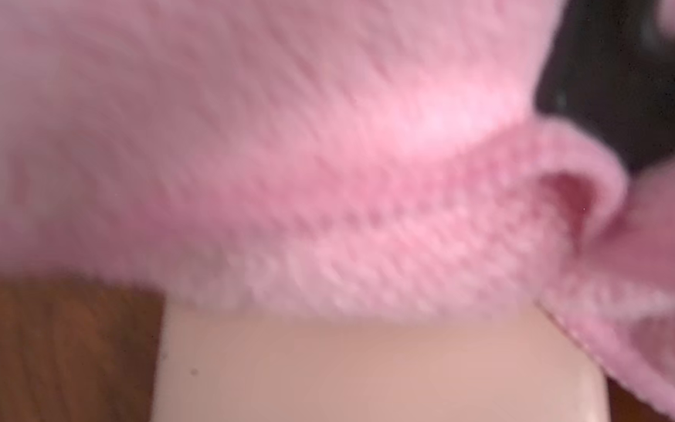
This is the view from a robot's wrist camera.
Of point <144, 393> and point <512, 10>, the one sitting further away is point <144, 393>.
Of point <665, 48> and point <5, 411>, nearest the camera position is point <665, 48>.
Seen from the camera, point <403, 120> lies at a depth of 53mm.
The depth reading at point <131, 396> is 107mm.
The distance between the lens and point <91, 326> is 110mm.
